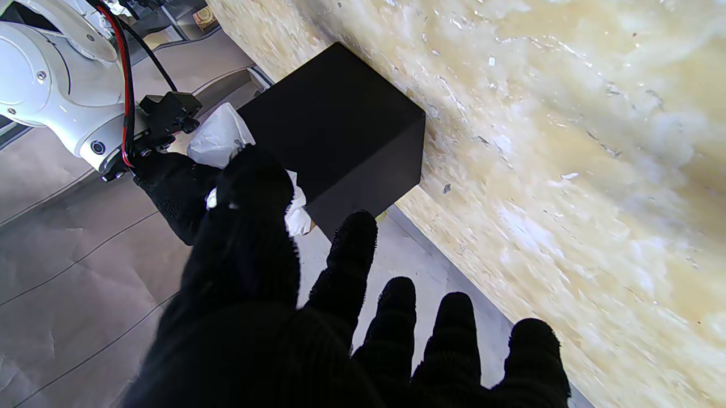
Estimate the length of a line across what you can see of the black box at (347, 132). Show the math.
True span: about 13.2 cm
Edge pixels: (295, 171), (402, 93)
Span in pixels = sqrt((402 - 295)^2 + (171 - 93)^2) = 132 px
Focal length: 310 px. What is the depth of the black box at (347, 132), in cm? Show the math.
Distance from the camera = focal length * true span / span in pixels = 310 * 13.2 / 132 = 31.0 cm
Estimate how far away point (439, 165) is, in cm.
34.9
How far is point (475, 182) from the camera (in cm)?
30.8
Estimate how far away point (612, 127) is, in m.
0.16
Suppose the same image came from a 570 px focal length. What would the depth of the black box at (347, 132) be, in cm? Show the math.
Distance from the camera = focal length * true span / span in pixels = 570 * 13.2 / 132 = 57.0 cm
